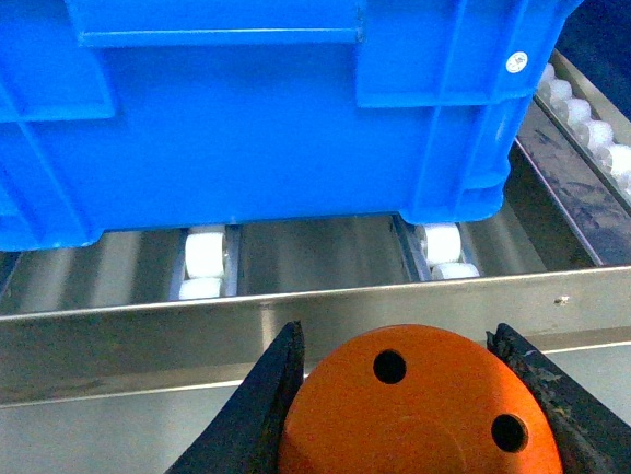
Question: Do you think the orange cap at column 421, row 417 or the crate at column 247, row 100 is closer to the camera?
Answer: orange cap

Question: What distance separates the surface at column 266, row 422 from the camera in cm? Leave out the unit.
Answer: 7.0

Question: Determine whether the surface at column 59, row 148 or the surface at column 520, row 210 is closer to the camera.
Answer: surface at column 59, row 148

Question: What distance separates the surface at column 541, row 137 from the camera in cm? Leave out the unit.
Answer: 31.3

